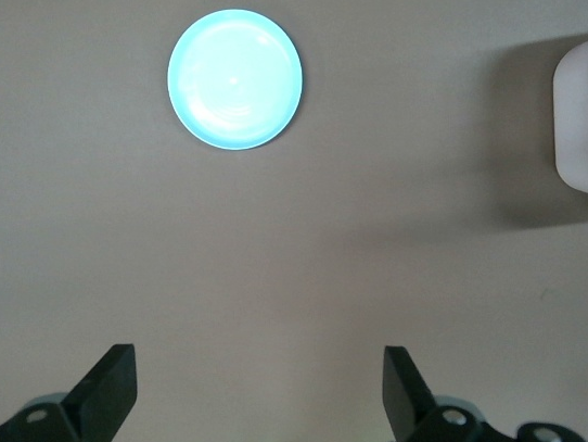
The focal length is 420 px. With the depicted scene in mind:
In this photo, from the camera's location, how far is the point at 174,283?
0.645 m

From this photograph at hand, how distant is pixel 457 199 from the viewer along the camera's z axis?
60.9 centimetres

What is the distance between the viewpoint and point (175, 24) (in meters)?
0.570

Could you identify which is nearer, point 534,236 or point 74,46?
point 74,46

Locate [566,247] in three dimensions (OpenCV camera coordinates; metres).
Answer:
(0.398, 0.038, 0.618)

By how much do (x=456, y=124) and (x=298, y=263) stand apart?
300mm

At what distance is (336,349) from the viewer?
2.165ft

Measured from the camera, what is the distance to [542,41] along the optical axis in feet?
1.848

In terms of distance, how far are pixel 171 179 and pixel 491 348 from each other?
1.800 feet

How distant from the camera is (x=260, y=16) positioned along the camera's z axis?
55.1 centimetres

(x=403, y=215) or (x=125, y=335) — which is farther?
(x=125, y=335)

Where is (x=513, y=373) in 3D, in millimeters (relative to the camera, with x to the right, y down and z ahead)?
(341, 236, 661)

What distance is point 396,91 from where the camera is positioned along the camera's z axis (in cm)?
58.1

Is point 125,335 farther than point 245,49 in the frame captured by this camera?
Yes

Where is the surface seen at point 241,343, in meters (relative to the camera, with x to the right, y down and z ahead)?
(-0.083, 0.192, 0.662)

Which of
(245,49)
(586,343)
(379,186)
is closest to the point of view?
(245,49)

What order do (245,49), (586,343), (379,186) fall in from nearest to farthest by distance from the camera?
(245,49) → (379,186) → (586,343)

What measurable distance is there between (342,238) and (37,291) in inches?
19.11

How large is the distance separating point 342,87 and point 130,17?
0.310 metres

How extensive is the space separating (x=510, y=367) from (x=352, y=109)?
0.466m

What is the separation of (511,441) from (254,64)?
549 mm

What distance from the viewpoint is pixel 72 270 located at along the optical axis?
0.646 meters

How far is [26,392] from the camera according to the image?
0.691 meters
